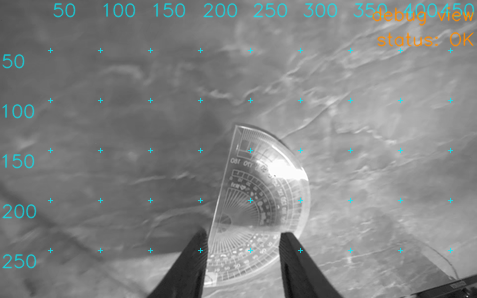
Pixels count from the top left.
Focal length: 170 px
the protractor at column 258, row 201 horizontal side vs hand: Right
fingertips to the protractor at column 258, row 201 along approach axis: 0.010 m
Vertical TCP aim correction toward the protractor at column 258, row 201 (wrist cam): Up
